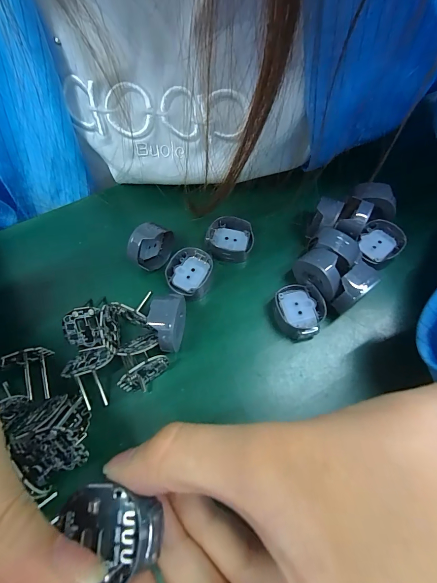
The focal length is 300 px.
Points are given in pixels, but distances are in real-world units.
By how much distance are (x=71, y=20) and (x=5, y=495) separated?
0.190 meters

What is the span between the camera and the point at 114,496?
0.089 meters

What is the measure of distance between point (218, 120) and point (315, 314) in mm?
115

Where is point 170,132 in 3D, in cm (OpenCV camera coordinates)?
(-2.9, -9.7, 17.3)

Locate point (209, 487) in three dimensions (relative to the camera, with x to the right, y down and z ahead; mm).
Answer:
(-2, 49, 79)

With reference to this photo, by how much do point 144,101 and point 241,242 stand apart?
3.88 inches

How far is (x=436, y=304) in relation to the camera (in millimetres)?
111

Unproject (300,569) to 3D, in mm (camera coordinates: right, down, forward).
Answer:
(17, 57, 65)

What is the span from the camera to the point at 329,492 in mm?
68

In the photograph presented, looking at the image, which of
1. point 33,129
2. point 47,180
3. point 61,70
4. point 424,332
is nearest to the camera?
point 424,332

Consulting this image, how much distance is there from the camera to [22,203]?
227mm

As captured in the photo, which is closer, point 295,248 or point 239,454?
point 239,454

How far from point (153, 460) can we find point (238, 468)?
0.084ft

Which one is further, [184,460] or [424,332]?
[424,332]

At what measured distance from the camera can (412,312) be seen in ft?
0.532

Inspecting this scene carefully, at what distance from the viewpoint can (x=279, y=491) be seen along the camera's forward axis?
0.072 meters

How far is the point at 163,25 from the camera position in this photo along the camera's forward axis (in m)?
0.128

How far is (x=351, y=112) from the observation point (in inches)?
5.94

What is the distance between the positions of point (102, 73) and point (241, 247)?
0.120m

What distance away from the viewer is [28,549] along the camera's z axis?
0.243ft

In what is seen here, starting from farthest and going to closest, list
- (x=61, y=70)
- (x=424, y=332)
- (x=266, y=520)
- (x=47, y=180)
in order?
1. (x=47, y=180)
2. (x=61, y=70)
3. (x=424, y=332)
4. (x=266, y=520)

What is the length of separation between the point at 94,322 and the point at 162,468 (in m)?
0.092

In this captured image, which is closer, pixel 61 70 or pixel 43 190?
pixel 61 70
